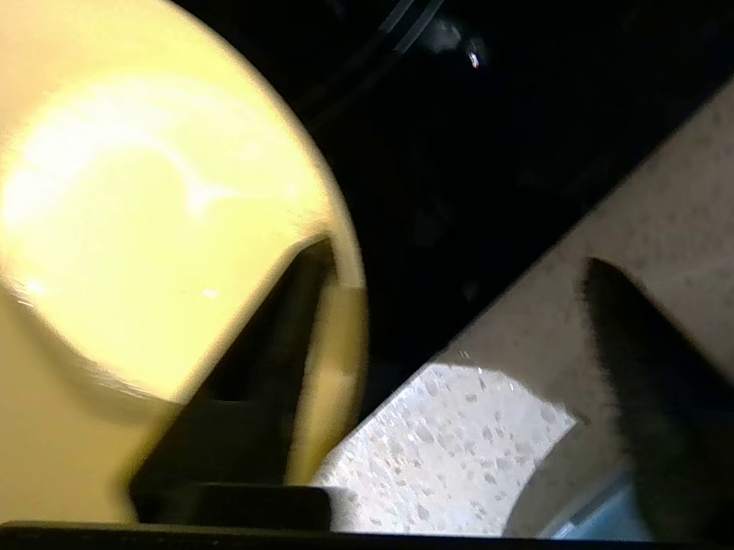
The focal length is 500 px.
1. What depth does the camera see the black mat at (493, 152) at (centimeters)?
12.5 cm
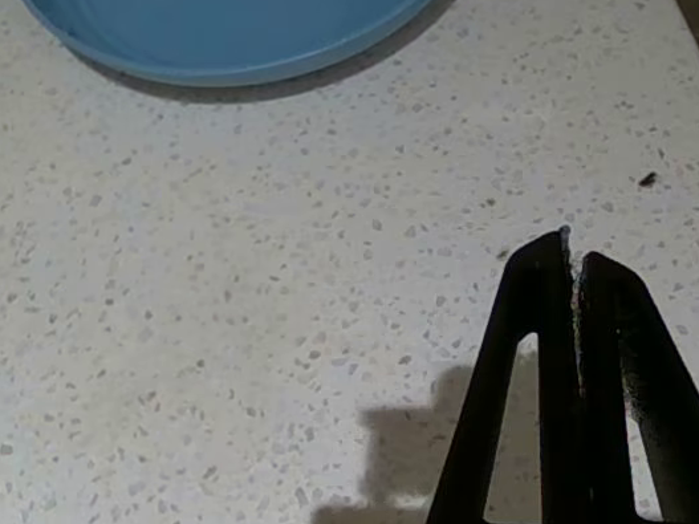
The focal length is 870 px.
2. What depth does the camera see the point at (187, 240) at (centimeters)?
32.5 cm
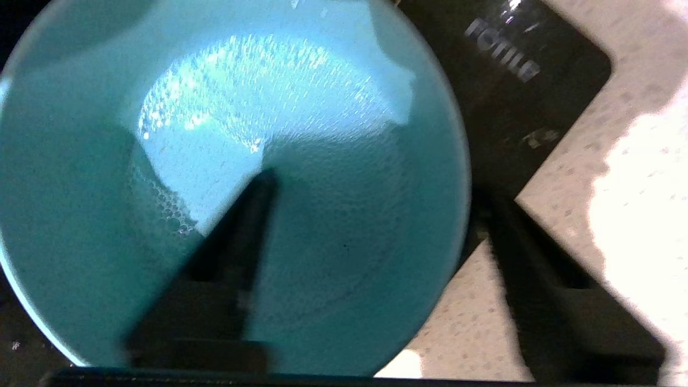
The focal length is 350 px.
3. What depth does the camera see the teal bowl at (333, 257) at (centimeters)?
14.2 cm
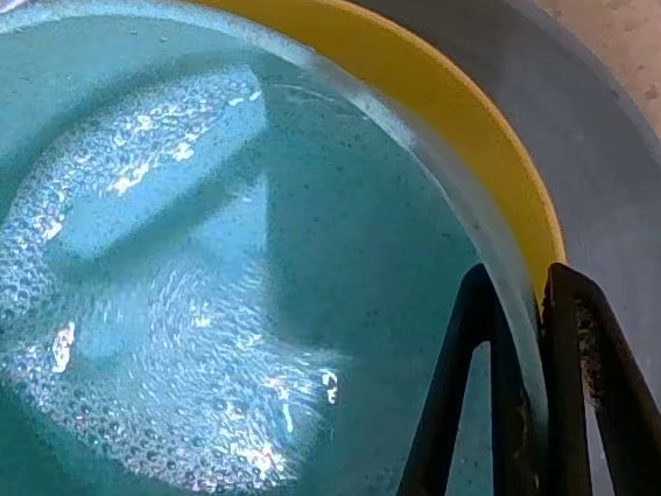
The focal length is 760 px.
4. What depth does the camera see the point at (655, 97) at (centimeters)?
19.0 cm
